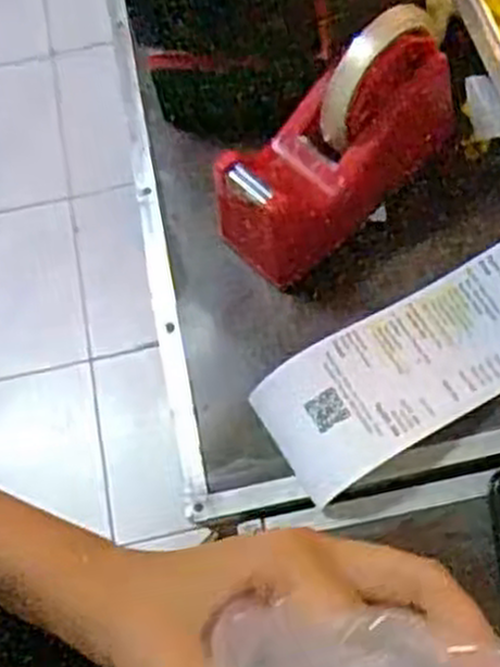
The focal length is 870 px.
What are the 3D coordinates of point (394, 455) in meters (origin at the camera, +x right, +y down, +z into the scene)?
(0.080, 0.068, 0.476)

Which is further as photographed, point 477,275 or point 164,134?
point 164,134

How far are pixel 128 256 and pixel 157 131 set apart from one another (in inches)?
34.35

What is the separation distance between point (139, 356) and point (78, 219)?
280 mm

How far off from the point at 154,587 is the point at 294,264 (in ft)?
0.91

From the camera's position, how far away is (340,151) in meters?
0.51

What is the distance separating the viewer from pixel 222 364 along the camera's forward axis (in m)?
0.53

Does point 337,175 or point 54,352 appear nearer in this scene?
point 337,175

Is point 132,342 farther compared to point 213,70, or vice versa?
point 132,342

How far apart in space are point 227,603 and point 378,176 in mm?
309

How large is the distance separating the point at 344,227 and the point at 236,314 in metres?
0.09

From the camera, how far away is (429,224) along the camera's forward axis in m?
0.55

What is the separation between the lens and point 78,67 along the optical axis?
5.304 ft

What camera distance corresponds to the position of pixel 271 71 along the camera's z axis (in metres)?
0.57

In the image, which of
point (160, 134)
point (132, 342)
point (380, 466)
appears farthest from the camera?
point (132, 342)

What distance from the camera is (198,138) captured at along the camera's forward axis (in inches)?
24.15

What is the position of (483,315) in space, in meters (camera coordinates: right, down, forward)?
(0.140, -0.011, 0.511)

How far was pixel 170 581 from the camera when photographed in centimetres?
29.2

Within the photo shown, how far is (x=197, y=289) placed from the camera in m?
0.56

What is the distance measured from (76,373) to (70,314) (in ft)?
0.44

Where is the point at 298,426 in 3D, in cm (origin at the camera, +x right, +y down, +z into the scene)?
(2.8, 5.2, 48.5)

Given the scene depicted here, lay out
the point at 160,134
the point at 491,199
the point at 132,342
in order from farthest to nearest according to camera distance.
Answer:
1. the point at 132,342
2. the point at 160,134
3. the point at 491,199

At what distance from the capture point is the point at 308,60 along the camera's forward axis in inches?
22.12
